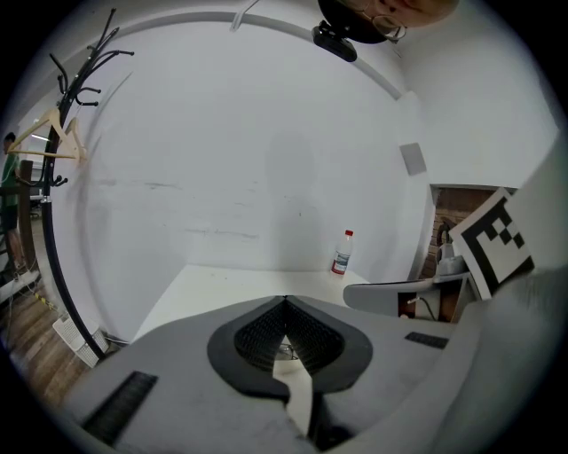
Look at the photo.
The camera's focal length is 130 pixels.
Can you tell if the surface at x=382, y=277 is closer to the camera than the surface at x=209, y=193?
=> Nope
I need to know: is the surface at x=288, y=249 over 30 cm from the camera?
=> Yep
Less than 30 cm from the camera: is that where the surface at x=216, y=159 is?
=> Nope
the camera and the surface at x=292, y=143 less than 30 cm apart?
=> Nope
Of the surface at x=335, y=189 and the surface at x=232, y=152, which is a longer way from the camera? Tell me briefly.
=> The more distant is the surface at x=335, y=189.
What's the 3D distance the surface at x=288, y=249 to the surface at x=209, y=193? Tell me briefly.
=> Estimated: 39.1 cm.
